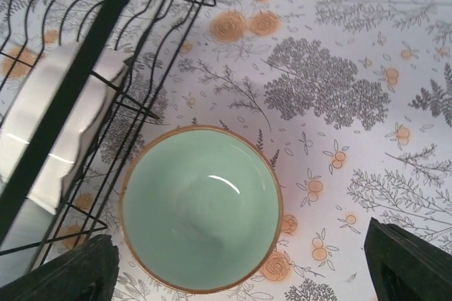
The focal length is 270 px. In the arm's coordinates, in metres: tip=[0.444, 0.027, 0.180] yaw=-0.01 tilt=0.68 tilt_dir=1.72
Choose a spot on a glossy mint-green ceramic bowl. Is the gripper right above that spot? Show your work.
Glossy mint-green ceramic bowl: pixel (201, 206)
Where the gripper would land: (261, 230)
Offset right in the image ≈ -0.054 m
Offset up in the image ≈ 0.019 m
Image right, in the arm's axes = (cos(yaw), sin(yaw)) = (cos(-0.01), sin(-0.01)) = (1.000, -0.010)
Image up, in the arm's axes = (-sin(yaw), cos(yaw)) = (0.010, 1.000)
Move = offset right × image right + offset up × image up = -0.054 × (1.000, -0.010) + 0.019 × (0.010, 1.000) = (-0.054, 0.020) m
Goal = tip + move = (0.444, 0.027) + (-0.054, 0.020) = (0.390, 0.047) m
Distance to move = √((-0.054)² + 0.020²) = 0.058 m
Lined up (within 0.02 m)? 0.058 ≥ 0.02, so no
